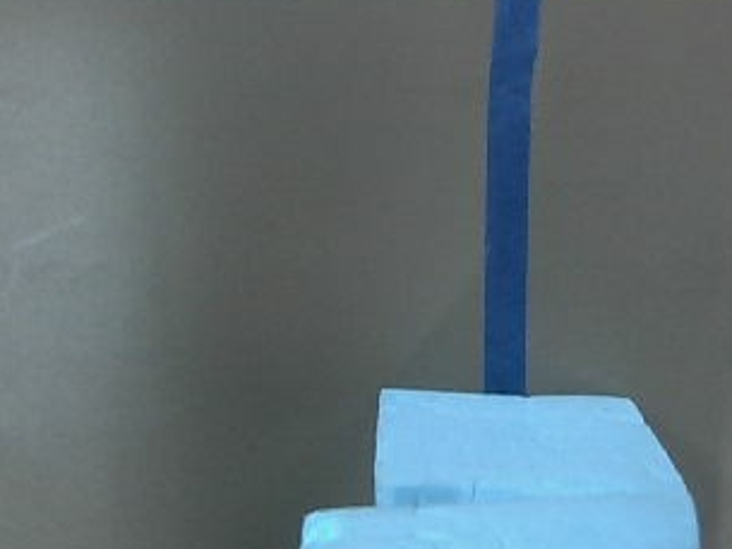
> How far into the scene is the spot at (574, 382), counting from the camera? Roughly is fine.
266 millimeters
> How far into the scene is the spot at (150, 312), counting from the camera? Roughly is fine.
267 millimeters
> How far into the scene is the spot at (310, 367), counting from the camera? Roughly is fine.
268 millimeters
